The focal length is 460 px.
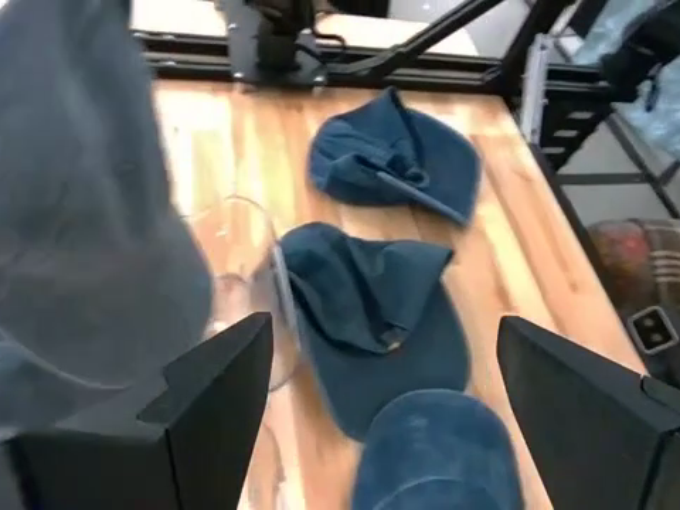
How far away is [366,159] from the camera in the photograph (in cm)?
50.7

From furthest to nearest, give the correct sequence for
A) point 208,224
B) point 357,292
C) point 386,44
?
point 386,44, point 208,224, point 357,292

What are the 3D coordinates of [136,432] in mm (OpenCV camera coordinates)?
(-25, 22, 56)

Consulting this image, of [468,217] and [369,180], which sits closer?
[369,180]

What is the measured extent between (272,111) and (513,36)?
0.39 meters

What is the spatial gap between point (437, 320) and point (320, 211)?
0.628 ft

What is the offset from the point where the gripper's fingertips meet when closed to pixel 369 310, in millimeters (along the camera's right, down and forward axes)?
(16, 36, 347)

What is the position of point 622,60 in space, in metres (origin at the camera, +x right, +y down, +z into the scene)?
(0.503, -0.347, 0.796)

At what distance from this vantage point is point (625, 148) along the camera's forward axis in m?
2.46

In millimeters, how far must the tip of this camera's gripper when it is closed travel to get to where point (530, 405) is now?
33

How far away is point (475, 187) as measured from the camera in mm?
599

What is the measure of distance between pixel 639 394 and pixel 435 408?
1.154ft

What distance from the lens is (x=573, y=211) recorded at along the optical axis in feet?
2.11

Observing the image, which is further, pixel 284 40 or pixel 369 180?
pixel 284 40

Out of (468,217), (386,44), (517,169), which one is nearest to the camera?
(468,217)

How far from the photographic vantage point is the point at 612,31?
2.69 metres

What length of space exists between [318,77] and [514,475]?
0.55 m

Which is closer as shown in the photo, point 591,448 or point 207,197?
point 591,448

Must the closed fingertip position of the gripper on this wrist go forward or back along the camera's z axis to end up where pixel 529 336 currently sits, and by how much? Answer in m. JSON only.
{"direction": "back", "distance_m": 0.019}

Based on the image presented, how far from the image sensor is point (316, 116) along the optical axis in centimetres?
64.2

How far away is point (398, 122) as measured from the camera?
1.944ft

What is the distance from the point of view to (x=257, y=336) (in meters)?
0.09

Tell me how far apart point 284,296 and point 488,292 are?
250mm

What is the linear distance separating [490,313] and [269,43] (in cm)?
44.4

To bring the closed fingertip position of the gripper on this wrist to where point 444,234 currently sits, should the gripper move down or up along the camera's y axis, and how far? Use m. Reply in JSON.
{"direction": "up", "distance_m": 0.046}

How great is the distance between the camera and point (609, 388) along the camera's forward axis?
6.8 centimetres

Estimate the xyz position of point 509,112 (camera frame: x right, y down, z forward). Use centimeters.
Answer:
(27.9, -23.4, 74.6)
